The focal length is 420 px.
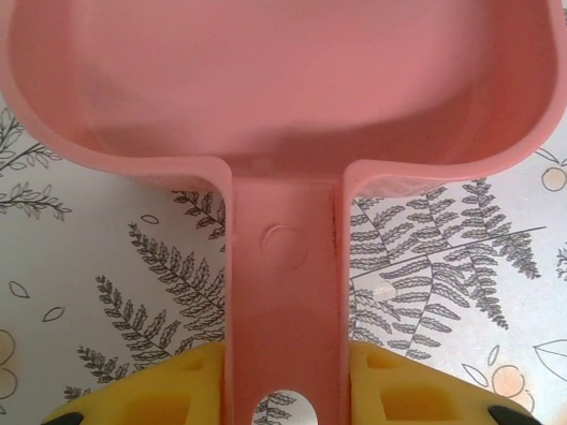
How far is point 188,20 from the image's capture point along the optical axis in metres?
0.126

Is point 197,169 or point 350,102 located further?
point 350,102

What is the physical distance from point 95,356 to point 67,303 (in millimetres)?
18

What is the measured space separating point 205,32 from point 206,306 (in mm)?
83

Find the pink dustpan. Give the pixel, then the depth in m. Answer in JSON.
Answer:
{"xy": [273, 60], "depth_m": 0.126}

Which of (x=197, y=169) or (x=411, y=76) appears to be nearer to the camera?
(x=197, y=169)

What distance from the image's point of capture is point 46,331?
120 millimetres

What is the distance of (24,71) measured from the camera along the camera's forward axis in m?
0.096

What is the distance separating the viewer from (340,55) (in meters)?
0.127

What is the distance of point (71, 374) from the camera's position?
0.394 feet

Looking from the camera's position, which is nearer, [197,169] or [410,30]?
[197,169]

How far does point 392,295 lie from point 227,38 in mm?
94

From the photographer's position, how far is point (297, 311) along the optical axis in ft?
0.271

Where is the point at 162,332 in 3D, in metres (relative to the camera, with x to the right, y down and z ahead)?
(-0.036, 0.035, 0.123)

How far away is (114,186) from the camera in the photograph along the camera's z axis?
0.408 ft

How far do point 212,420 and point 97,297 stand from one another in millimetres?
73

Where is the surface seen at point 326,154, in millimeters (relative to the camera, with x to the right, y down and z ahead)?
(13, -17, 125)

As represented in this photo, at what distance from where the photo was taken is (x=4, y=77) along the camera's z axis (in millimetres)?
90
